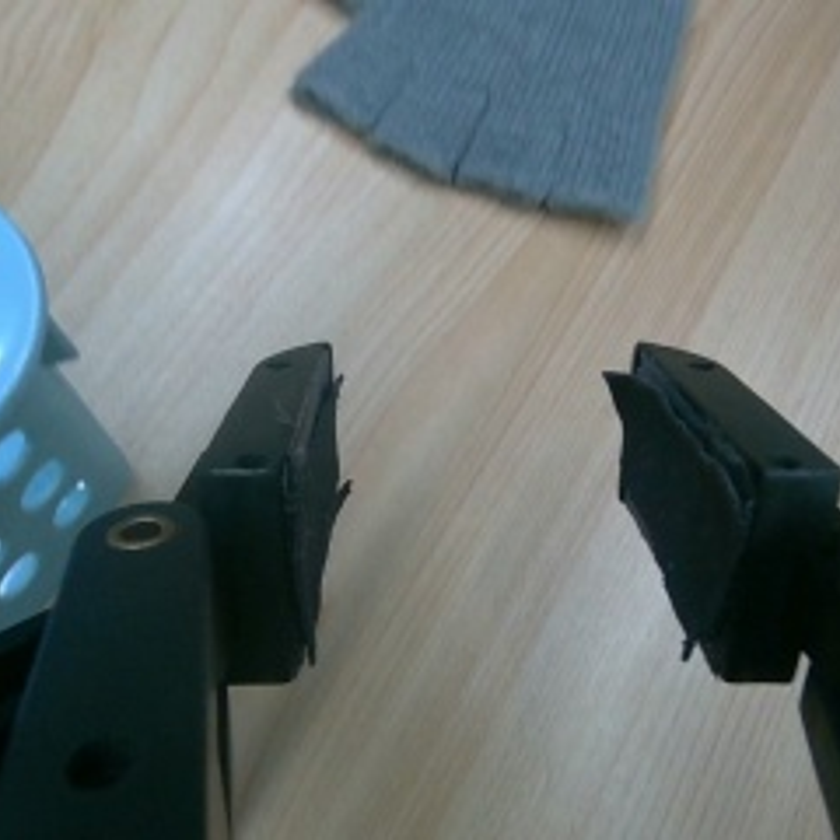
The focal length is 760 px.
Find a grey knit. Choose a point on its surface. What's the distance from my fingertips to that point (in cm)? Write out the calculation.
Where the fingertips would meet: pixel (464, 387), depth ≈ 10.8 cm
Grey knit: pixel (505, 92), depth ≈ 19.9 cm
Forward = object depth - fingertip depth = 19.9 - 10.8 = 9.1 cm
Right of the fingertips ≈ 1.5 cm
Down from the fingertips ≈ -8.1 cm
Total distance = √(forward² + right² + down²) = √(9.1² + 1.5² + (-8.1)²) = 12.3 cm
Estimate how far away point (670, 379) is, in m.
0.098
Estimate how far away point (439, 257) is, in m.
0.189
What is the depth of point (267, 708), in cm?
15.1
